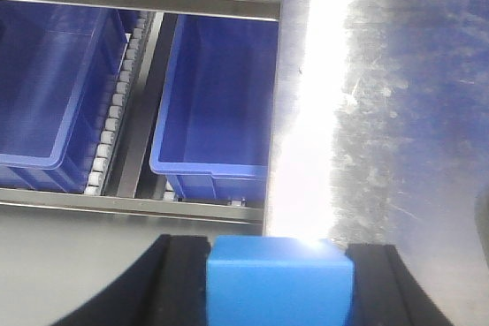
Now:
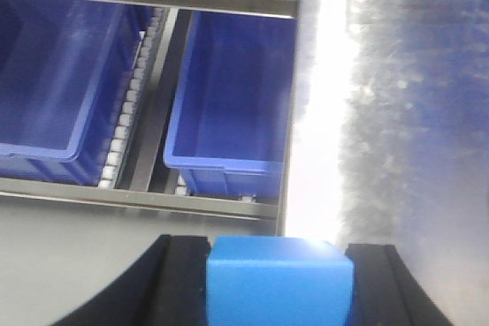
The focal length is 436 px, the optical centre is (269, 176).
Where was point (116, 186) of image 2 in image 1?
[102, 193]
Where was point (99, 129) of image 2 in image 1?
[84, 134]
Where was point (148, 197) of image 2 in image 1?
[135, 203]
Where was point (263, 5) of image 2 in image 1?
[247, 8]
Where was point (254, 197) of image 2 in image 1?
[243, 201]
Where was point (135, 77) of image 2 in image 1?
[121, 80]
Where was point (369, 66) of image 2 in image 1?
[352, 73]
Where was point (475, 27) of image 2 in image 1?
[461, 31]
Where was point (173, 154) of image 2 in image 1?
[160, 159]
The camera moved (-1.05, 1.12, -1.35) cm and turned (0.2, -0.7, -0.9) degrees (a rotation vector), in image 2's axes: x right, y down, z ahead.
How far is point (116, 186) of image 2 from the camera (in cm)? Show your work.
Match in image 1: (102, 193)
Lens distortion: small
Without the rotation = (102, 193) rotated by (-0.2, 0.7, 0.9) degrees = (108, 192)
Shift in x = 108 - 116 = -8 px, too small to triangulate
Depth ≈ 92.5 cm
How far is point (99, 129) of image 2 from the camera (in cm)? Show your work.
Match in image 1: (84, 134)
Lens distortion: small
Without the rotation = (84, 134) rotated by (-0.2, 0.7, 0.9) degrees = (91, 133)
Shift in x = 91 - 99 = -8 px, too small to triangulate
Depth ≈ 88.7 cm
